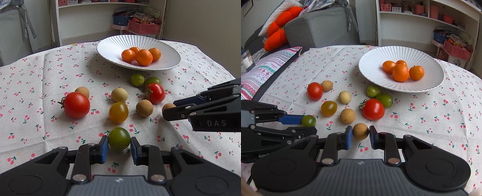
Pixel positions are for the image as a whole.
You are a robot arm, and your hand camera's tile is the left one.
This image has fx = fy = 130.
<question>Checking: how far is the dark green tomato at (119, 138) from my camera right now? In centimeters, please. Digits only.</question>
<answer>14.1</answer>
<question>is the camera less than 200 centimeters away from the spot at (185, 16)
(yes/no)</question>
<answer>yes</answer>
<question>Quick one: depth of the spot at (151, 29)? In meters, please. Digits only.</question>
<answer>1.133</answer>
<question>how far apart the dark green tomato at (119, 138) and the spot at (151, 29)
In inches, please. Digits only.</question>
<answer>49.4</answer>
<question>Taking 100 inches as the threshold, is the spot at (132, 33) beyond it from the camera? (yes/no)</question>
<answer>no</answer>
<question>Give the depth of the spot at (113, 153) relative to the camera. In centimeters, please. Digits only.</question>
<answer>15.8</answer>
